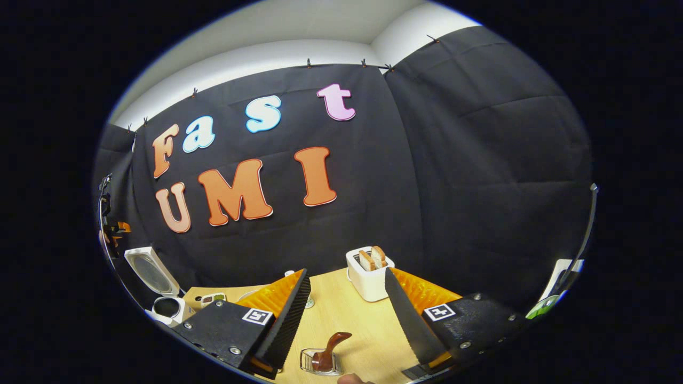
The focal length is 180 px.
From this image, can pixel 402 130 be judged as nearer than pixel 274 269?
No

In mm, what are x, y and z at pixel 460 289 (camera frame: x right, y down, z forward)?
(653, 583, 641)

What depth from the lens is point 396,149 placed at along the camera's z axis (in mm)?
926

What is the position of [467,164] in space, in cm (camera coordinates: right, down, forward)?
(57.6, -16.6, 62.5)

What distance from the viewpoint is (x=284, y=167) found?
2.481 ft

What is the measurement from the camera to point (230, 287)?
71.8 centimetres

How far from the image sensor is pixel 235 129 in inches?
26.13

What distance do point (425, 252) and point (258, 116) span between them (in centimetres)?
125.9

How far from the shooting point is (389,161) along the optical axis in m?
0.91

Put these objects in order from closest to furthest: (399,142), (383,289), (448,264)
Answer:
(383,289)
(448,264)
(399,142)

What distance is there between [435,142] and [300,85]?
81.0 cm

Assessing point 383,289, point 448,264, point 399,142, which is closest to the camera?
point 383,289

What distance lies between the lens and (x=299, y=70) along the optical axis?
0.72 metres

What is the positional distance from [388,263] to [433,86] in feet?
3.32

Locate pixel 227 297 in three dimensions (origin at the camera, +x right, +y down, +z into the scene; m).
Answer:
(-0.583, 0.579, 0.567)

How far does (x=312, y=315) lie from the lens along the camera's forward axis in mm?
455

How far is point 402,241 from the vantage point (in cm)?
93.6

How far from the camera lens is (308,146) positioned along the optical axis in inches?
30.79

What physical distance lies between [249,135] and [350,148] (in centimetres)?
51.6

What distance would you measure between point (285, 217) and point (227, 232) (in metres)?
0.33

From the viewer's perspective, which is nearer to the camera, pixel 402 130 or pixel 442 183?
pixel 442 183

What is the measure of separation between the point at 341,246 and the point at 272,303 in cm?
81.8
